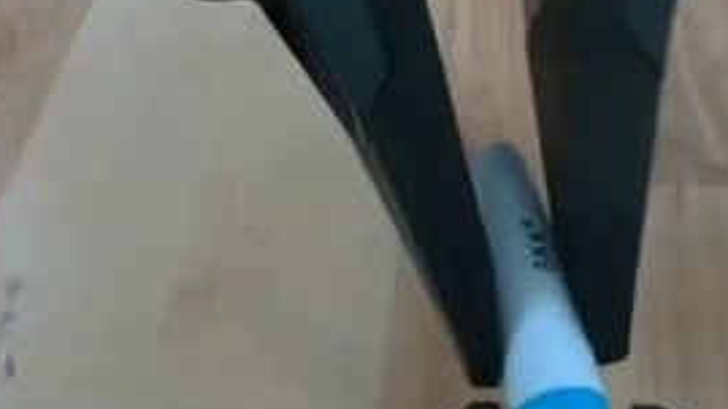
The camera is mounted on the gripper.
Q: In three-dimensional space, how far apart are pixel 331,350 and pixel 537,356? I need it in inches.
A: 2.6 inches
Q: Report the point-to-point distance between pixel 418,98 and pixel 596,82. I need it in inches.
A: 1.0 inches
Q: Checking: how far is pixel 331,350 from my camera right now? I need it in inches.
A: 6.4 inches
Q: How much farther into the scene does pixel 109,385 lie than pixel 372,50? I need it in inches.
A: 2.3 inches
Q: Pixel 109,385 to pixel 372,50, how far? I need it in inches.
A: 3.6 inches
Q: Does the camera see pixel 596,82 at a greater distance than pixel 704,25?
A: no
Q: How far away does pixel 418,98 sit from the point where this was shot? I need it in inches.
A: 4.3 inches
